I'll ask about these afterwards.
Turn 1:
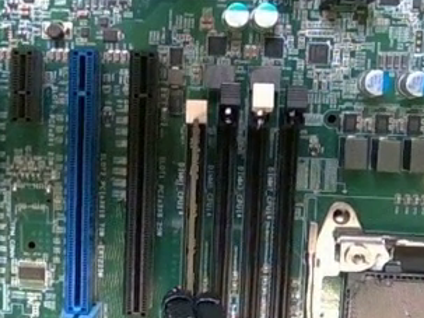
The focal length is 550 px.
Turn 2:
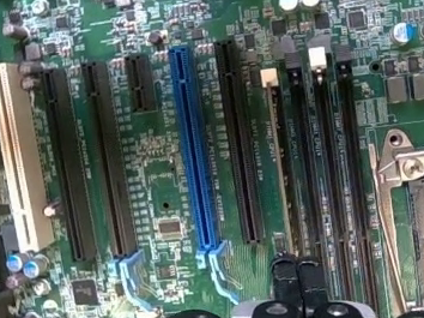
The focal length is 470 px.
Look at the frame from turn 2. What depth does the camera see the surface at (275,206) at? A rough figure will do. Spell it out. twenty-one centimetres
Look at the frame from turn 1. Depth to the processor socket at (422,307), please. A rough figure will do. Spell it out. nineteen centimetres
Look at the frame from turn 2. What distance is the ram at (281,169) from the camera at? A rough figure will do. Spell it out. twenty-one centimetres
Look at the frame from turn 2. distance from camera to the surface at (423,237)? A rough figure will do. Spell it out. twenty centimetres
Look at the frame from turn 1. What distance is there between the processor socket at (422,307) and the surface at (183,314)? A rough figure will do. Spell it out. ten centimetres
